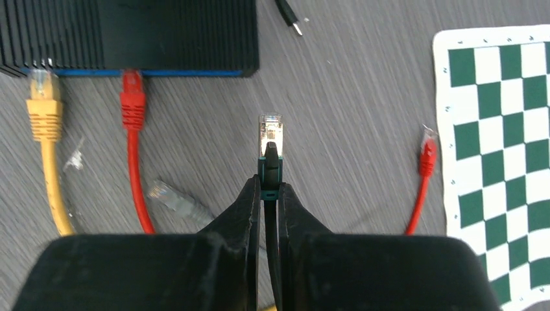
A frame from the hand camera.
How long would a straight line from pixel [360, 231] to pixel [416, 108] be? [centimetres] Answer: 12.6 cm
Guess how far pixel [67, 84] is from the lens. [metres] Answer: 0.167 m
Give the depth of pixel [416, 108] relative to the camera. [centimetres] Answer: 26.2 cm
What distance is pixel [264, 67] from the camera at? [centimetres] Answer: 20.9 cm
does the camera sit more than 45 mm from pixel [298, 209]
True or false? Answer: true
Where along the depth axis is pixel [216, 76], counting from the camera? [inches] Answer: 7.6 in
